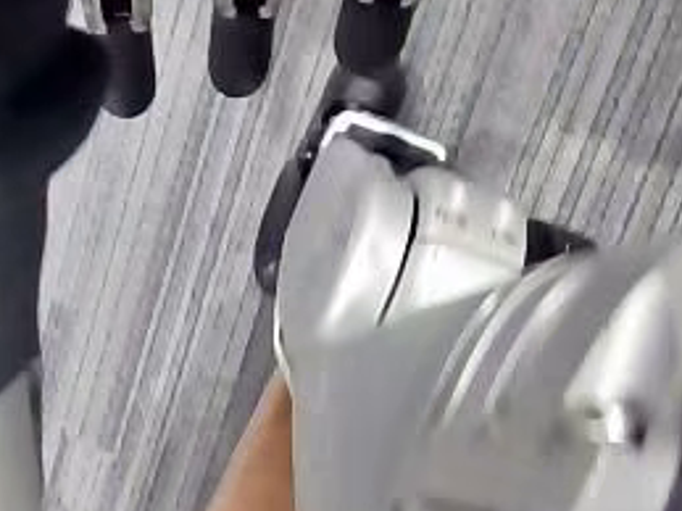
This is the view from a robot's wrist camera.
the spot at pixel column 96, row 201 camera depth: 592mm
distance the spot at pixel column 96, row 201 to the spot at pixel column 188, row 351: 137mm
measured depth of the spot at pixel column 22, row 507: 76mm
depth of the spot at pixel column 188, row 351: 610mm
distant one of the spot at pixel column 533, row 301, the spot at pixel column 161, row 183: the spot at pixel column 161, row 183
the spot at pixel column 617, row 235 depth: 569mm
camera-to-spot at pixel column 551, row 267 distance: 130mm
